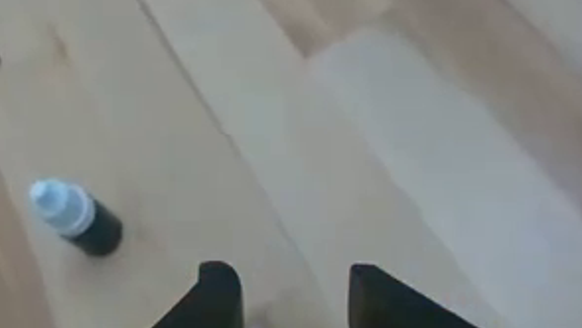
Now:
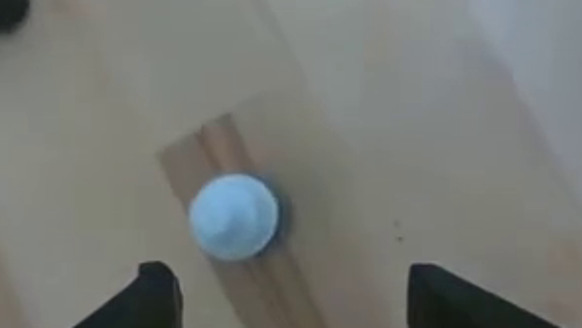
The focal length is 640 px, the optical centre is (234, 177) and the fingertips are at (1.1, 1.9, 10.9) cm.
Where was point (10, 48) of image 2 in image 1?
[106, 268]
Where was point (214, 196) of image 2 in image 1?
out of view
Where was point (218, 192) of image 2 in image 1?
out of view
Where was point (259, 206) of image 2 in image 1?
out of view
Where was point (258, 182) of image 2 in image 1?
out of view
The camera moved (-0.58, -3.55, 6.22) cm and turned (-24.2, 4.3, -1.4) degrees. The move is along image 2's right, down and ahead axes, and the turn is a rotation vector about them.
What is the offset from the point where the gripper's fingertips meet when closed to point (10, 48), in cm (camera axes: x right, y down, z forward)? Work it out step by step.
In image 1: (106, 268)
Lens distortion: small
Corrected for the turn = (106, 268) rotated by (24.2, -4.3, 1.4) degrees = (51, -13)
Shift in y = -13 - 48 = -61 px
Pixels from centre = -13 - 177 = -190 px
Depth = (focal length * move down - pixels from centre * move ahead) / shift = (640 * (-3.55) - (-190) * 6.22) / (-61) = (-2272 - (-1181.8)) / (-61) = -1090.2 / (-61) = 17.9 cm
Right of the camera = (x - centre x) * depth / focal length = (10 - 234) * 17.9 / 640 = -6.3 cm
Down from the camera = (y - centre y) * depth / focal length = (48 - 177) * 17.9 / 640 = -3.6 cm
From the fingertips = (right, down, depth) - fingertips = (-6.3, -3.6, 17.9) - (1.1, 1.9, 10.9) = (-7.4, -5.5, 7.0) cm
Would closing now pinch that exact spot? no
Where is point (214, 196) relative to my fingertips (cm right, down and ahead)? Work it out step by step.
In image 1: out of view, so can't triangulate
Depth ≈ 12.9 cm
Right of the camera = (x - centre x) * depth / focal length = (214 - 234) * 12.9 / 640 = -0.4 cm
Down from the camera = (y - centre y) * depth / focal length = (196 - 177) * 12.9 / 640 = 0.4 cm
From the fingertips = (right, down, depth) - fingertips = (-0.4, 0.4, 12.9) - (1.1, 1.9, 10.9) = (-1.5, -1.5, 2.0) cm
Would closing now pinch that exact spot? no
